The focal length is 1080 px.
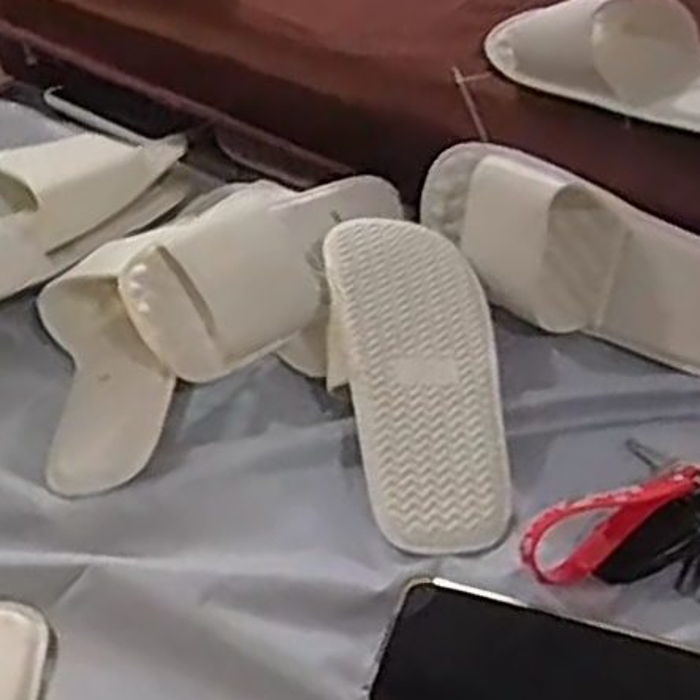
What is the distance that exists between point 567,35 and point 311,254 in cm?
21.9

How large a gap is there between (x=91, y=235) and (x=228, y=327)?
6.20 inches

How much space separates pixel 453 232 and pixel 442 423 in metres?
0.162

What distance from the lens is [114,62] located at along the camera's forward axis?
3.004 feet

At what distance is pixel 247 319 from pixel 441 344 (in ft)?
0.416

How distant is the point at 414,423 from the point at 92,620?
7.91 inches

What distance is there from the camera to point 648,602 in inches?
21.56

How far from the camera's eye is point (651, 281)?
0.660m

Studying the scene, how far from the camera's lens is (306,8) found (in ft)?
2.951

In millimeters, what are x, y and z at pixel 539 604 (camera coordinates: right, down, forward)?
(96, 129, 557)

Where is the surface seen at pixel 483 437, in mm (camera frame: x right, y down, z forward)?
(75, 49, 611)

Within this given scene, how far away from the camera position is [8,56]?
43.22 inches

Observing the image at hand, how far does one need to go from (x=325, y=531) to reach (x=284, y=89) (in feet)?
1.211

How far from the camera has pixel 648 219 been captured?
2.143ft

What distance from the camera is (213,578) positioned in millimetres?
585

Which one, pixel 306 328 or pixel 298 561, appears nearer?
pixel 298 561

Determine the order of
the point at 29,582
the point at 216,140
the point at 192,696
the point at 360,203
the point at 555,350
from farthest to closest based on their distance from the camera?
the point at 216,140
the point at 360,203
the point at 555,350
the point at 29,582
the point at 192,696

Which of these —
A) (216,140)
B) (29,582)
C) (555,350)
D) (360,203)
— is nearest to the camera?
(29,582)

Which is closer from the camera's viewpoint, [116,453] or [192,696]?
[192,696]

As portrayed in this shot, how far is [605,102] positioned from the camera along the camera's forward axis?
2.326 feet

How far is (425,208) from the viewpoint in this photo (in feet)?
2.447

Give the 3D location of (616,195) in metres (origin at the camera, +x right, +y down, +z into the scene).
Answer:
(0.165, -0.096, 0.665)

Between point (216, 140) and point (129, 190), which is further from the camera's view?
point (216, 140)
